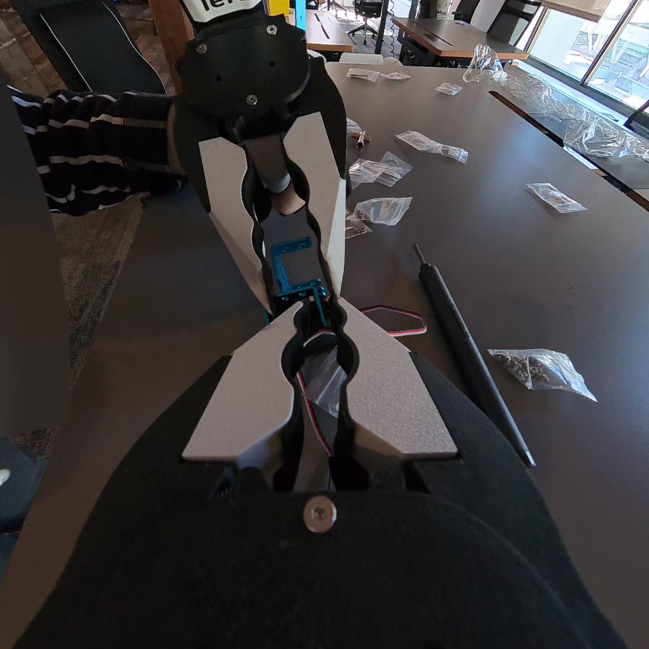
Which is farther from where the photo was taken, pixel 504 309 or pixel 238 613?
pixel 504 309

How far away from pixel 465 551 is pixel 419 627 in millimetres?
13

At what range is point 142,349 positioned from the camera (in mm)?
187

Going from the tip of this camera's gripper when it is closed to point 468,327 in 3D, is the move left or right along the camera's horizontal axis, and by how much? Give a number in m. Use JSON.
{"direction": "right", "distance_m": 0.116}

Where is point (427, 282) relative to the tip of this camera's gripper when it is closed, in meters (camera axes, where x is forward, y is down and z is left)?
(0.074, -0.022, -0.087)

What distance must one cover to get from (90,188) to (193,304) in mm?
188

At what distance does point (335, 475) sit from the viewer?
15.1cm

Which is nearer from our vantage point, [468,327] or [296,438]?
[296,438]

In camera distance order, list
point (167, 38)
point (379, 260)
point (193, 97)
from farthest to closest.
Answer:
1. point (167, 38)
2. point (379, 260)
3. point (193, 97)

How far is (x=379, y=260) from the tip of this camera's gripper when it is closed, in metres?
0.12

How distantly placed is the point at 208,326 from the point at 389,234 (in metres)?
0.19

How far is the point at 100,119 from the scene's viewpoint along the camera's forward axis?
0.24m

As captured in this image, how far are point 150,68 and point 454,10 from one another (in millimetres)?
5188

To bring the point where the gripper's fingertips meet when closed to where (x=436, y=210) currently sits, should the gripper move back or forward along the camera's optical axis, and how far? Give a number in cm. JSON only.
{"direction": "forward", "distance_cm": 15.3}

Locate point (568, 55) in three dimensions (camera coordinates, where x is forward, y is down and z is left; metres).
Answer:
(3.272, -3.235, -2.926)

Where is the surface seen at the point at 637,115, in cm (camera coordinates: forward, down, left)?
(180.3, -138.7, -207.4)

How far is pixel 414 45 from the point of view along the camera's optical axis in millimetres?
2474

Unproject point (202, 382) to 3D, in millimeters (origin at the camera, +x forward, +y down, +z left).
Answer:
(84, 18, 37)

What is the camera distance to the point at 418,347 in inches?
7.97

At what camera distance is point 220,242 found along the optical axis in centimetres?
25.3

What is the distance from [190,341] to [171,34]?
3.86 meters

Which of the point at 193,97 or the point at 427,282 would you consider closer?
the point at 193,97

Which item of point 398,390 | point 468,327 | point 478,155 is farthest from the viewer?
point 478,155

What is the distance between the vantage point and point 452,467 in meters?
0.06

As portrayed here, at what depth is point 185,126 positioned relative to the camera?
0.15m

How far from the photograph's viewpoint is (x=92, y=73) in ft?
4.20

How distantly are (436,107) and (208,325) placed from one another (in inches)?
22.28
